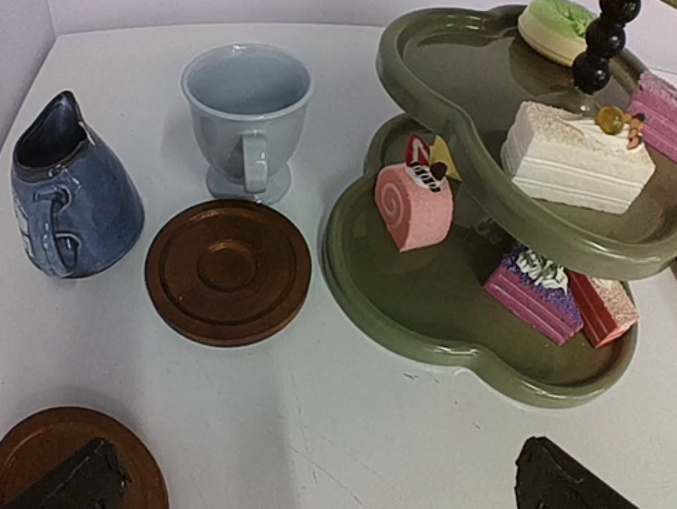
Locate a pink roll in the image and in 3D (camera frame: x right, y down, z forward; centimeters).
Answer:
(414, 202), at (5.0, -3.4, 30.4)

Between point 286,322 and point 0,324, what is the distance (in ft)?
0.64

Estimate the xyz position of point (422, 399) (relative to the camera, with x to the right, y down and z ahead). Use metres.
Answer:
(0.052, 0.089, 0.276)

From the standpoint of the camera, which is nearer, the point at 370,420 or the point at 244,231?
the point at 370,420

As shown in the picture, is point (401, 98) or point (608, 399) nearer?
point (401, 98)

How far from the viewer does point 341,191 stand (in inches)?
14.33

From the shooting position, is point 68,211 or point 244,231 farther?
point 244,231

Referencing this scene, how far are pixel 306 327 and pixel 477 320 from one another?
11.4cm

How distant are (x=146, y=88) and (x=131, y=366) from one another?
27.9cm

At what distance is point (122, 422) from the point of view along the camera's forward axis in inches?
9.42

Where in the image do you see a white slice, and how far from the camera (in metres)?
(578,156), 0.178 metres

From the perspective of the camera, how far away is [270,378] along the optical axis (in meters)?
0.27

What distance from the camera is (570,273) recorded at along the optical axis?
305mm

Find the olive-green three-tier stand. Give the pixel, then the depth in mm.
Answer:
(488, 320), 306 mm

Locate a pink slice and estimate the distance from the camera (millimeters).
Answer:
(676, 120), 219 millimeters

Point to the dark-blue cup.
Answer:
[68, 191]

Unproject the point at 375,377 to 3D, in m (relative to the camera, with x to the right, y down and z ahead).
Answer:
(0.023, 0.075, 0.280)

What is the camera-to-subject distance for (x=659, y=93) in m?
0.22

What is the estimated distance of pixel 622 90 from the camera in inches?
10.81

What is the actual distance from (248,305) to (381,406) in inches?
3.99

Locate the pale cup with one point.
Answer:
(247, 113)

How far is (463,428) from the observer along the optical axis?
268 mm

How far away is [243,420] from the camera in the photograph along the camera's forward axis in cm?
25.3
